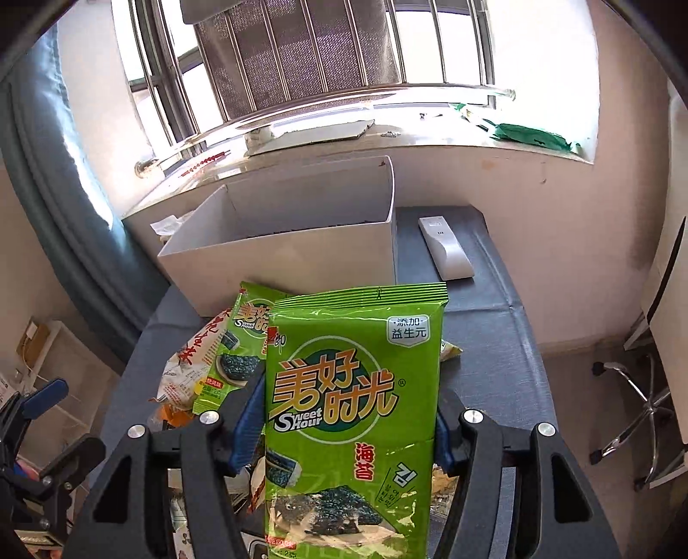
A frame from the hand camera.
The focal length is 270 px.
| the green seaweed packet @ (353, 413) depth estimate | 8.9cm |
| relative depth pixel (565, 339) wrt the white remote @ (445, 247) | 38.4cm |
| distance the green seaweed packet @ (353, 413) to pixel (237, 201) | 44.7cm |
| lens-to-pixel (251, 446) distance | 8.0cm |
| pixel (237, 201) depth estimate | 43.3cm |
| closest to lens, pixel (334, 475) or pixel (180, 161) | Pixel (334, 475) |
